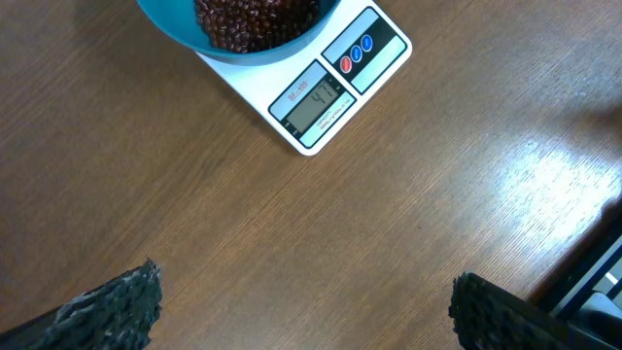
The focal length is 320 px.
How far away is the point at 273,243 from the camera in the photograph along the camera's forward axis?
313 mm

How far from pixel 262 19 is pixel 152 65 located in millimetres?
131

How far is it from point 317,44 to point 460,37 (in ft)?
0.49

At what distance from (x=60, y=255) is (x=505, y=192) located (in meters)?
0.45

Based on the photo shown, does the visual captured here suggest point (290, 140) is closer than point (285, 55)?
No

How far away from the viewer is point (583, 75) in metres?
0.32

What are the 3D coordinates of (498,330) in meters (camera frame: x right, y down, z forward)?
(0.046, 0.038, 0.078)

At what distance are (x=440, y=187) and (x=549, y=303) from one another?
15.2cm

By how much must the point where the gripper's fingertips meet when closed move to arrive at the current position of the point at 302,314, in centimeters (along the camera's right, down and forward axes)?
(-0.8, 10.3, 21.5)

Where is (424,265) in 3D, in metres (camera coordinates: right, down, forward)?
(0.112, 0.089, 0.312)

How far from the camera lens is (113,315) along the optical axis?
0.239ft

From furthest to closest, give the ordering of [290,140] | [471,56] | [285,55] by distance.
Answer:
[471,56] > [290,140] > [285,55]

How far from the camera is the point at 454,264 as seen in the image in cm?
31.2

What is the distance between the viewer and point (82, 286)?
0.31m

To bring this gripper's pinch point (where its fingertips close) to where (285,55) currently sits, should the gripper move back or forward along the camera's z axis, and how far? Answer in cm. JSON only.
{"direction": "forward", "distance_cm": 16.5}

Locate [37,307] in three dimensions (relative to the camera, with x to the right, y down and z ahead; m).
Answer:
(-0.272, 0.131, 0.310)

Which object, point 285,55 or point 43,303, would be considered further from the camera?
point 43,303

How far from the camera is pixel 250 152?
31.7 centimetres

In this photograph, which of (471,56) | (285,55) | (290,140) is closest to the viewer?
(285,55)

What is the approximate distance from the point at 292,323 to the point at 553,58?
37.8 centimetres

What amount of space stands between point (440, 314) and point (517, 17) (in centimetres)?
31.4

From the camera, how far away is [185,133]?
31.8 centimetres

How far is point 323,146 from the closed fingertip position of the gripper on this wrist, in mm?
218

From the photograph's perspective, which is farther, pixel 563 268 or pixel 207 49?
pixel 563 268

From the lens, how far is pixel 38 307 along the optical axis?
1.018 ft

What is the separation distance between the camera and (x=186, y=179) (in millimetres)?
316

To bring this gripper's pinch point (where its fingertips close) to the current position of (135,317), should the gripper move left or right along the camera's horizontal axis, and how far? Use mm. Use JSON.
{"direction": "left", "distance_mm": 45}
